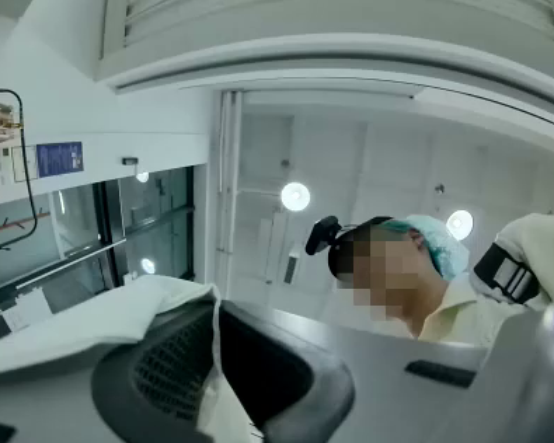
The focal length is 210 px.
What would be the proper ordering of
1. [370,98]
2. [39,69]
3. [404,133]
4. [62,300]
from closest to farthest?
1. [39,69]
2. [62,300]
3. [370,98]
4. [404,133]

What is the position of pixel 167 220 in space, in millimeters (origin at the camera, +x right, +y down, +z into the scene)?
(-1869, 16, 3334)

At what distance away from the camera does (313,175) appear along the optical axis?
14.778 feet

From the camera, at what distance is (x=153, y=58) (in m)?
1.104

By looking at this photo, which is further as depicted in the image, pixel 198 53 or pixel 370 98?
pixel 370 98

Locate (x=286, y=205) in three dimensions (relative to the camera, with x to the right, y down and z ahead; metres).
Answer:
(0.182, -0.291, 3.932)

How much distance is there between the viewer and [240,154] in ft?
14.216

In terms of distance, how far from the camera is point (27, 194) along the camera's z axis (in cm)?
96.5

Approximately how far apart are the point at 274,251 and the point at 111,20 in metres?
4.626

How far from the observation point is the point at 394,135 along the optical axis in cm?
393.4

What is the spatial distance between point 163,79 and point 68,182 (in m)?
1.346

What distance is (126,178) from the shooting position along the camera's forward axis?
237.5 cm

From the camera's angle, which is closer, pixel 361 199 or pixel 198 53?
pixel 198 53

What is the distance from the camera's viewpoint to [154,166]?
240.3cm

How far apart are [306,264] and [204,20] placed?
4219 mm

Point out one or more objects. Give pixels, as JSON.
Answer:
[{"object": "cloth", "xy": [219, 404]}]

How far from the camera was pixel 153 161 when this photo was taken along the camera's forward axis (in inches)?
92.78

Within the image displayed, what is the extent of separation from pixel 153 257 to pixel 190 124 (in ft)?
7.887
